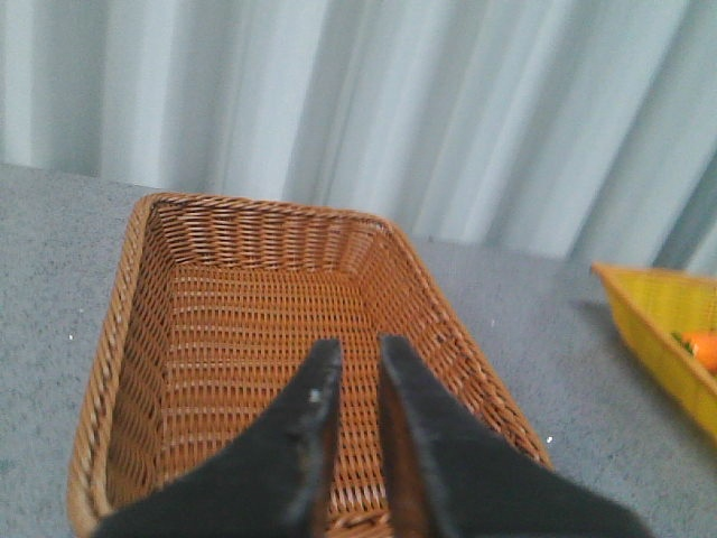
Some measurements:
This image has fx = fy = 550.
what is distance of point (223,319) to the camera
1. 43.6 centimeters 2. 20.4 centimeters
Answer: 1
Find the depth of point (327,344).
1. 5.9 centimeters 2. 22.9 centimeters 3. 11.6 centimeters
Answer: 3
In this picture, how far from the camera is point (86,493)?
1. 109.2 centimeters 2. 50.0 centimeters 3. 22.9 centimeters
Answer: 3
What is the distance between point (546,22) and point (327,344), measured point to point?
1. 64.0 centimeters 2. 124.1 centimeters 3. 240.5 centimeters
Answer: 1
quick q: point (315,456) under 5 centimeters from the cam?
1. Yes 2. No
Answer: 2
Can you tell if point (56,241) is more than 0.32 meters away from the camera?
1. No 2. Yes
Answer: 2
